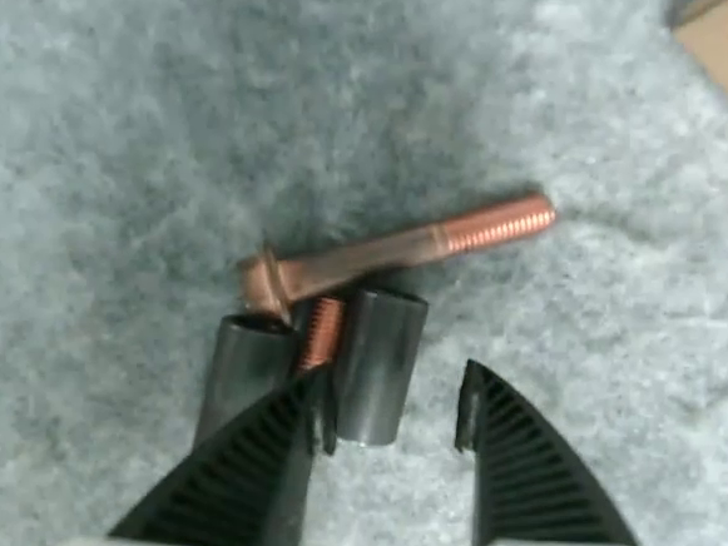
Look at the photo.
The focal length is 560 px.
Give the depth of the grey mat near column 156, row 125 relative to the camera. In millimeters, please.
=> ~133 millimetres
The copper bolt near column 320, row 332 and the surface at column 75, row 128: distance (millimeters)?
=> ~73 millimetres
So how far is the surface at column 53, row 155 from the grey mat near column 156, row 125 (millimeters)?
=> ~24 millimetres
